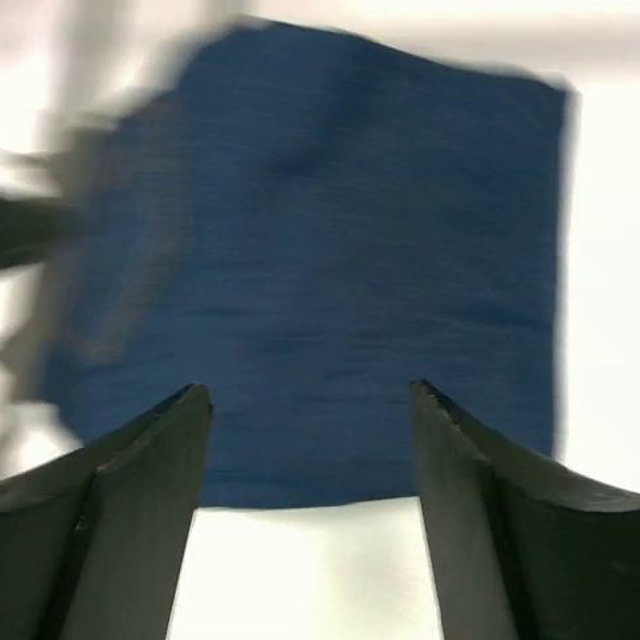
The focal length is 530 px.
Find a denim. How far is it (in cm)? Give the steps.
Position in the image: (322, 220)
Edge pixels: (293, 507), (313, 30)
Size in the image = √((313 - 293)² + (507 - 30)²) = 477 px
Physical size ≈ 30.3 cm
Distance from the camera = focal length × physical size / size in the image = 530 × 30.3 / 477 = 33.7 cm
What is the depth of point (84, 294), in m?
0.407
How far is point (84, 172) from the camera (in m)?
0.453
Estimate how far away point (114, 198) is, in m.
0.424
